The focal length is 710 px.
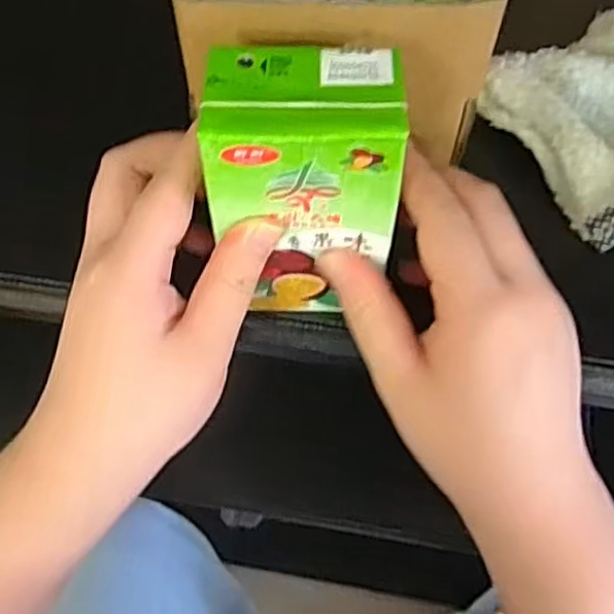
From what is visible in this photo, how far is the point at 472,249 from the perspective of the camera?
24.0 cm

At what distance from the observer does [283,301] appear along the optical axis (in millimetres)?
289

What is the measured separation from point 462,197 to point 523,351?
0.057 meters

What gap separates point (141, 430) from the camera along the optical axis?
24.4 centimetres

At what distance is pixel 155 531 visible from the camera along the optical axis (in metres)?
0.587

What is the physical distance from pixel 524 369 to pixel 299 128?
0.362 ft

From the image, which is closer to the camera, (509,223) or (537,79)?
(509,223)

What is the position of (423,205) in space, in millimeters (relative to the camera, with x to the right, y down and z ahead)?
(41, -37, 246)

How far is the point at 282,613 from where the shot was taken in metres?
1.647

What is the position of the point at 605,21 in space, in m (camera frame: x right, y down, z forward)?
(0.151, -0.144, 0.338)

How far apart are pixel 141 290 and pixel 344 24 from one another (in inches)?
4.52

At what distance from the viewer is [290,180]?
22.9 centimetres

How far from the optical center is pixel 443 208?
0.246 meters

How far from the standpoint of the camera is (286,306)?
0.290 metres

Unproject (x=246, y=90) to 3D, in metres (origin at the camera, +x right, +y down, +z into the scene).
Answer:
(-0.019, -0.069, 0.215)

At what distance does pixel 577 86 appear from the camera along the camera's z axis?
31.5cm

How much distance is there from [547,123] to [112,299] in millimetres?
200

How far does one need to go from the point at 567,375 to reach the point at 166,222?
0.488 feet

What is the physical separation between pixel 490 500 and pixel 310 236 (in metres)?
0.109
